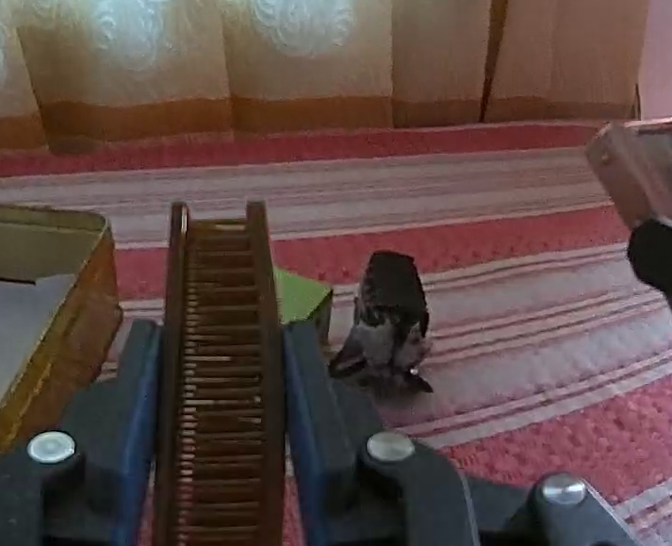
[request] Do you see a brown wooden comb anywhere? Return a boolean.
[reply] True
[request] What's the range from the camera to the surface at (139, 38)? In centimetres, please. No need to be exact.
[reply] 40
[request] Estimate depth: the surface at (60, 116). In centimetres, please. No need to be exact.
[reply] 43
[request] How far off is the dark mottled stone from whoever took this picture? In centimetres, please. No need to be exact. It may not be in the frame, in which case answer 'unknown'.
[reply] 22
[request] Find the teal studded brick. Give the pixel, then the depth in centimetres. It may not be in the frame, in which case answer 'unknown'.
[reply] unknown
